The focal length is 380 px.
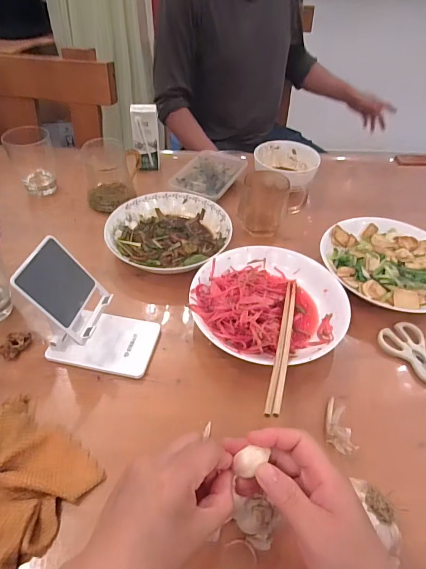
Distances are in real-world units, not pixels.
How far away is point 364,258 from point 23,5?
1.709m

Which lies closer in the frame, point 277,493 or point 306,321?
point 277,493

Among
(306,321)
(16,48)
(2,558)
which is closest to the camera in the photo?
(2,558)

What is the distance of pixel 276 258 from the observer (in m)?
0.559

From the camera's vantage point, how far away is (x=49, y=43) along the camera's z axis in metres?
1.569

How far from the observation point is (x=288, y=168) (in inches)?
30.47

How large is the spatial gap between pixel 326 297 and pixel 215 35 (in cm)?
82.4

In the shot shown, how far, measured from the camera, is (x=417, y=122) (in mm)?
2136

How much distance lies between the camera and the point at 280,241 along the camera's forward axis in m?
0.645

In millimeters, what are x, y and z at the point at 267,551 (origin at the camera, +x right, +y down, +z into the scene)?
(47, 232, 328)

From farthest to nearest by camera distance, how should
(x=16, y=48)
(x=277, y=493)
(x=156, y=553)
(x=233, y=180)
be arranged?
(x=16, y=48) > (x=233, y=180) > (x=277, y=493) > (x=156, y=553)

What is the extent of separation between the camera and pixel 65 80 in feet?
2.520

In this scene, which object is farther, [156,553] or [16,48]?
[16,48]

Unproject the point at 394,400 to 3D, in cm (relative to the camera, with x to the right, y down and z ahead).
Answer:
(20.9, 13.4, 43.5)

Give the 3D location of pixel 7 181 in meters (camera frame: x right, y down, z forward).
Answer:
(-0.375, -0.188, 0.688)

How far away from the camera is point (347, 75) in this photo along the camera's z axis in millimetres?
2125

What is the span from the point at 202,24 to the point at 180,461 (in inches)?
41.02

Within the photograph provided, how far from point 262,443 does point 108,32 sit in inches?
72.04

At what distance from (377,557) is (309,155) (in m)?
0.667

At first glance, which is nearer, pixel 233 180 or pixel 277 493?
pixel 277 493

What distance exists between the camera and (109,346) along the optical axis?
0.468 metres

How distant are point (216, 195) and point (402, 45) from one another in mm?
1918

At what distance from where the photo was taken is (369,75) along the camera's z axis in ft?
6.871
